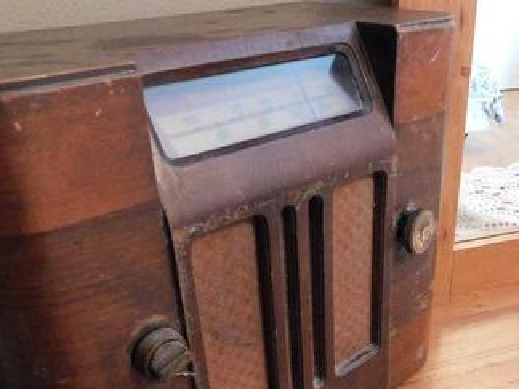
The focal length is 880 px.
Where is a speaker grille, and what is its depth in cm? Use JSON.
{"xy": [231, 324], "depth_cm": 57.8}
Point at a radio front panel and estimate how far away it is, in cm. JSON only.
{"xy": [279, 252], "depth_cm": 58.1}
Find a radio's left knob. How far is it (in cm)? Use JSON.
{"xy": [162, 354], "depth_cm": 51.6}
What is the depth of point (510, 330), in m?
0.841
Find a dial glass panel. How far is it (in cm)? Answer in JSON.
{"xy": [250, 104], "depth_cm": 55.4}
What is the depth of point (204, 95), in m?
0.534
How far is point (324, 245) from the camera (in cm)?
60.6
